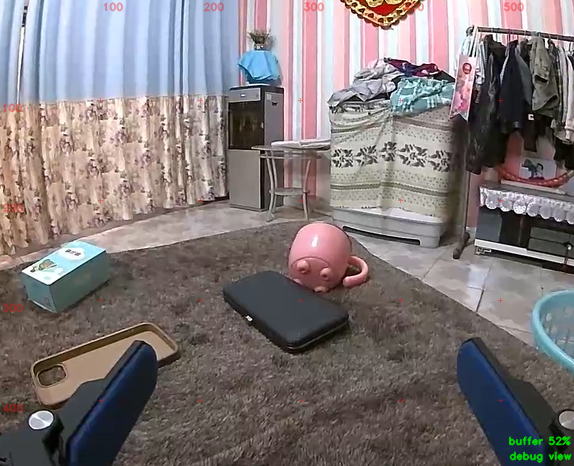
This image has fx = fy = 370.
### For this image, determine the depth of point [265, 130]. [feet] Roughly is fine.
Around 9 ft.

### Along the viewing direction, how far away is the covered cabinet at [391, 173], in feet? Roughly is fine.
Around 7 ft.

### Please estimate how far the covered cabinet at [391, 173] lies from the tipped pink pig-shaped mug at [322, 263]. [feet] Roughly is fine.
Around 6 ft.

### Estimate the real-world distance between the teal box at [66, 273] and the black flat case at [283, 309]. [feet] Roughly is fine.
Around 1 ft.

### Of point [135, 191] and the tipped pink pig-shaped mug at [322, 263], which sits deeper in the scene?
Point [135, 191].

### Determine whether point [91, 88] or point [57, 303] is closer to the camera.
Point [57, 303].

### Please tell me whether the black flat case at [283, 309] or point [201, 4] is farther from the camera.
Point [201, 4].

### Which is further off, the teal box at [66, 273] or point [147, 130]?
Point [147, 130].

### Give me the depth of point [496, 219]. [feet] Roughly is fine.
Around 6 ft.

